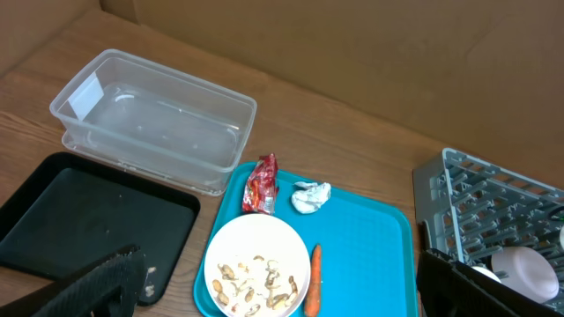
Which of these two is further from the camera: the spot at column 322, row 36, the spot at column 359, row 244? The spot at column 322, row 36.
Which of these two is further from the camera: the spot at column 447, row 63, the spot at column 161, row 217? The spot at column 447, row 63.
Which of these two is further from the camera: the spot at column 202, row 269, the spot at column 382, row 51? The spot at column 382, row 51.
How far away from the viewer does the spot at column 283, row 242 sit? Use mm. 534 millimeters.
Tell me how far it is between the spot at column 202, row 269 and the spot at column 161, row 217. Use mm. 118 millimeters.
